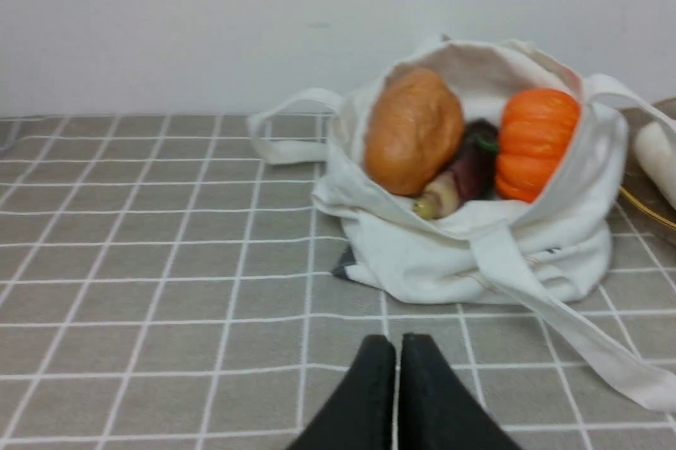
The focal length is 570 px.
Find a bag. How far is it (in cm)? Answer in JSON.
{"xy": [512, 252], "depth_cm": 30.3}
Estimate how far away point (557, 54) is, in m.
0.553
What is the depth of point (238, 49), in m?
0.535
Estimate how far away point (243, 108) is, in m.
0.571
